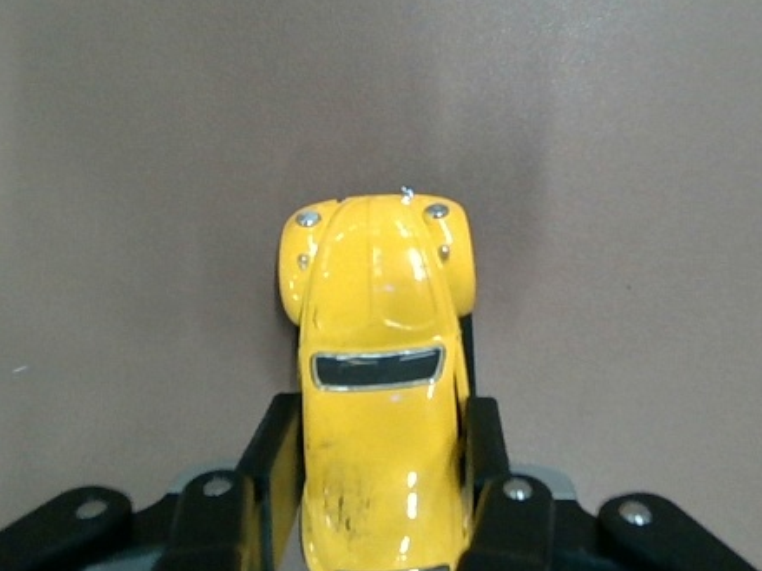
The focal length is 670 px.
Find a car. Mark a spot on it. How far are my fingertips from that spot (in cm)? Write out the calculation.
Where the fingertips would meet: at (388, 434), depth ≈ 16.4 cm
Car: at (377, 269), depth ≈ 14.7 cm
Ahead = object depth - fingertip depth = 14.7 - 16.4 = -1.7 cm
Right of the fingertips ≈ -0.1 cm
Down from the fingertips ≈ -4.2 cm
Straight-line distance = sqrt(ahead^2 + right^2 + down^2) = sqrt((-1.7)^2 + (-0.1)^2 + (-4.2)^2) = 4.5 cm
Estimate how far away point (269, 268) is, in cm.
17.8
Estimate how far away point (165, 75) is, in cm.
17.5
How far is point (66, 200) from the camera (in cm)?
17.5
